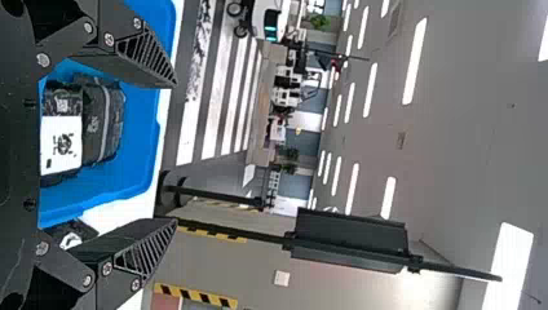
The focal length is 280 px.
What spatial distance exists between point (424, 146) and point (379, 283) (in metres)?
1.938

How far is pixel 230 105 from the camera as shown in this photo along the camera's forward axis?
437.0cm

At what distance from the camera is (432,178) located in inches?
127.70

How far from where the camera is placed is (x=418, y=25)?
170.73 inches

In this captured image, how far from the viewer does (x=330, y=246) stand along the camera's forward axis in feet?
5.607

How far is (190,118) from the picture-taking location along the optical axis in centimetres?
285.2

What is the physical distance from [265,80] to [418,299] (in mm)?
6114

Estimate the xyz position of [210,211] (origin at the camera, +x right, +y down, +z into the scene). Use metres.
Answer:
(-0.669, 0.597, 2.912)

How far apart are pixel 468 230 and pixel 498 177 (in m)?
0.551

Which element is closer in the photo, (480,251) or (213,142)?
(480,251)

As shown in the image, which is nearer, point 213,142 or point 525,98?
point 525,98

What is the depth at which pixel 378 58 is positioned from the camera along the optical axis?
20.986ft

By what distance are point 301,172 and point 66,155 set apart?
1060.7 cm

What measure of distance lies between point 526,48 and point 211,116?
122.71 inches

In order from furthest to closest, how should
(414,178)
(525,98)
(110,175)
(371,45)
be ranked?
(371,45), (414,178), (525,98), (110,175)

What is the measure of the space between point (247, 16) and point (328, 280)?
314.3cm

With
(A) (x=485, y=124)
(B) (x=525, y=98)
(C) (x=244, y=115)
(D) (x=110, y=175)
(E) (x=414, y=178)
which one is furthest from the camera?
(C) (x=244, y=115)

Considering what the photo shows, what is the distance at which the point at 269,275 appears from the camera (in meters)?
2.517

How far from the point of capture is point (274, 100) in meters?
9.477

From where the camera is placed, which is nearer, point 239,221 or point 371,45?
point 239,221

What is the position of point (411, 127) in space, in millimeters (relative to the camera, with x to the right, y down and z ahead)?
(2013, -394, 4085)

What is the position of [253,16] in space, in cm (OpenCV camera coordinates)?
(-24.8, -168.2, 339.1)

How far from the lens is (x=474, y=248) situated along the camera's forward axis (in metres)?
2.340
